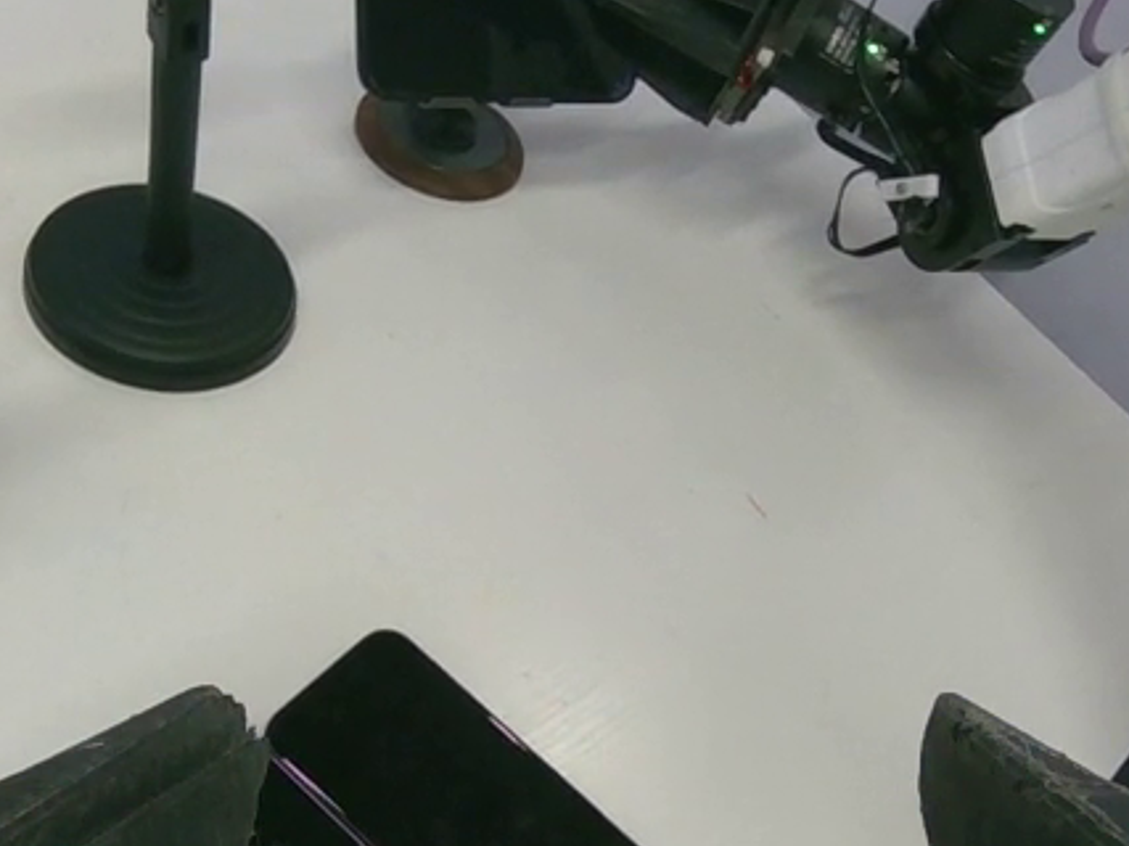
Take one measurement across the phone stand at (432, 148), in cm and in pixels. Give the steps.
True span ≈ 8.8 cm
Endpoints: (364, 145), (523, 154)
Span in the image = √((523 - 364)² + (154 - 145)²) = 159 px
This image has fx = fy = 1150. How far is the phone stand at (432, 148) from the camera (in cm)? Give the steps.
Distance from the camera = focal length × true span / span in the image = 1150 × 8.8 / 159 = 63.6 cm
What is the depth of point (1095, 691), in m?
0.586
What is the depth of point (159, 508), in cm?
45.0
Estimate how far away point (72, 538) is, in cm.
43.1
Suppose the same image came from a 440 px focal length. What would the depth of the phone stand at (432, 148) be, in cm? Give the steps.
Distance from the camera = focal length × true span / span in the image = 440 × 8.8 / 159 = 24.4 cm
